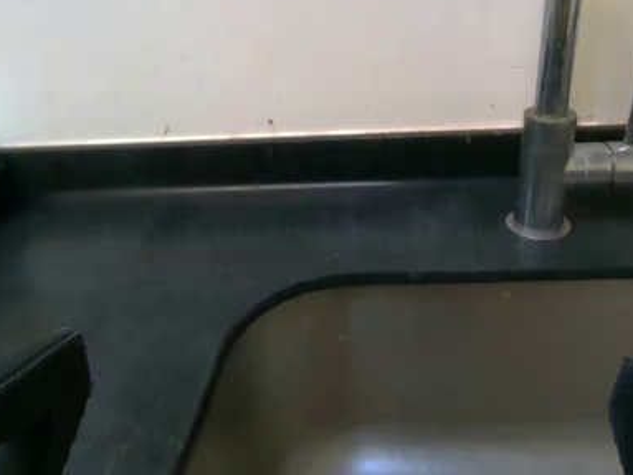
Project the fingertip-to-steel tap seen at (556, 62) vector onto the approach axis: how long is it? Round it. 30cm
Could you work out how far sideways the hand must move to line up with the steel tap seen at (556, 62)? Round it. 14cm right
